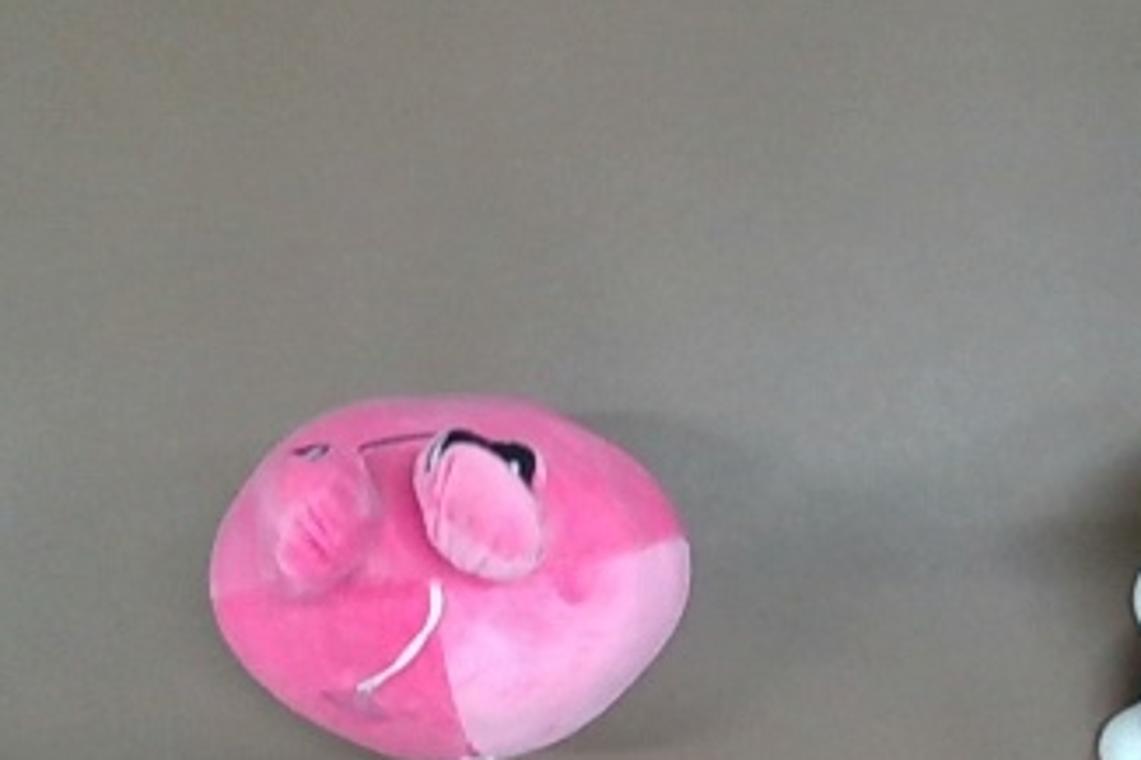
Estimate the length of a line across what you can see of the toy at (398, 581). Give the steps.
Actual span ≈ 18.3 cm
Opposite edges: (211, 581), (687, 581)
Span in pixels = 687 − 211 = 476 px
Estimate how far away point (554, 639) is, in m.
0.498
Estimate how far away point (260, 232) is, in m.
0.618
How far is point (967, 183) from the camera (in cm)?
61.8
